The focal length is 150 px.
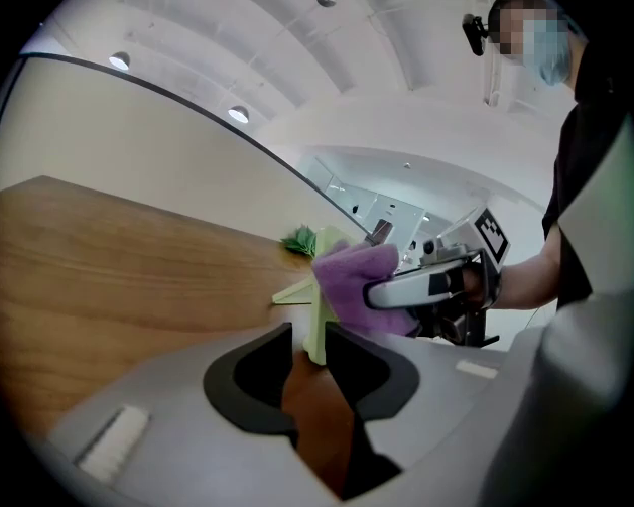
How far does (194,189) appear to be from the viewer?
304 mm

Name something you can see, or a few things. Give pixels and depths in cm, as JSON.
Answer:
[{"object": "fan", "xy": [320, 296], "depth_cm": 15.3}]

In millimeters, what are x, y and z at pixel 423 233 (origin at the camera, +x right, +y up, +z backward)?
(2366, 436, -2965)

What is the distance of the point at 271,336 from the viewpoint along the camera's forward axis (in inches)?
3.45

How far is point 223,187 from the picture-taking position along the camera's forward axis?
0.36 metres

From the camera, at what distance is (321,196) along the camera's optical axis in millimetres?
630

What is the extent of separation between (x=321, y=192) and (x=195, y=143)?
482mm

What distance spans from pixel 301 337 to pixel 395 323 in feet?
0.38

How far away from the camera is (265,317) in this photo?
184 mm

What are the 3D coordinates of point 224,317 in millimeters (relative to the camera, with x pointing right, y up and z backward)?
(-102, -71, -146)

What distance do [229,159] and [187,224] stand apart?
0.657 ft

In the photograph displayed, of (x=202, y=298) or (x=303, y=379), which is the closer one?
(x=303, y=379)

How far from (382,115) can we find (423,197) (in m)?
1.93

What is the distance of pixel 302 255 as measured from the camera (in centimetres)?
57.4

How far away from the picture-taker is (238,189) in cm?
38.9

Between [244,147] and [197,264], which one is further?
[244,147]

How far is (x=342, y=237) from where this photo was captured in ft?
0.64
